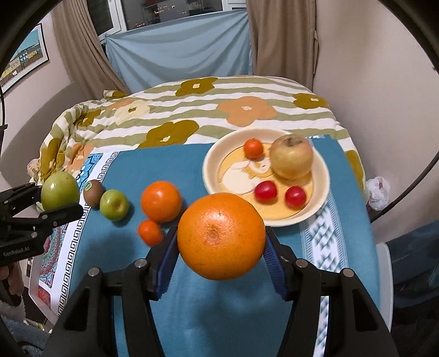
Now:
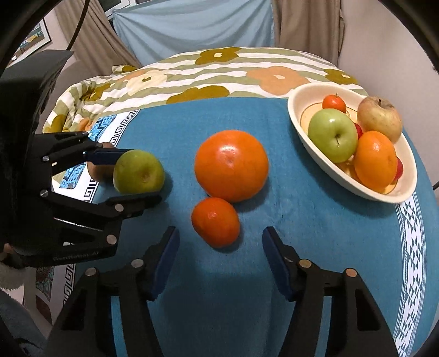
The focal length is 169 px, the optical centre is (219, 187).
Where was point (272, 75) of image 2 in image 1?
[240, 107]
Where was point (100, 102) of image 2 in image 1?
[91, 128]
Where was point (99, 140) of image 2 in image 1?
[90, 174]
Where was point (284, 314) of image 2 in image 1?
[187, 292]
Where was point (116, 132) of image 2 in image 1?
[102, 170]
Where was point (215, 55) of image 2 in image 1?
[194, 86]
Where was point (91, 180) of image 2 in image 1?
[85, 204]
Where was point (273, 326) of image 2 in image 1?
[181, 299]
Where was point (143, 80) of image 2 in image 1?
[129, 110]
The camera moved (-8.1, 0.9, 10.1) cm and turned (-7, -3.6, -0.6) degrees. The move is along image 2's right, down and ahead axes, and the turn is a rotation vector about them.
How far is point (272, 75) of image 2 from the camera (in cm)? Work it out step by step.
Match in image 1: (240, 107)
Lens distortion: too large to triangulate
Depth by eye ≈ 59.7 cm
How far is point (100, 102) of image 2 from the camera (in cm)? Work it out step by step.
Match in image 1: (91, 128)
Lens distortion: too large to triangulate
Depth by eye ≈ 72.5 cm
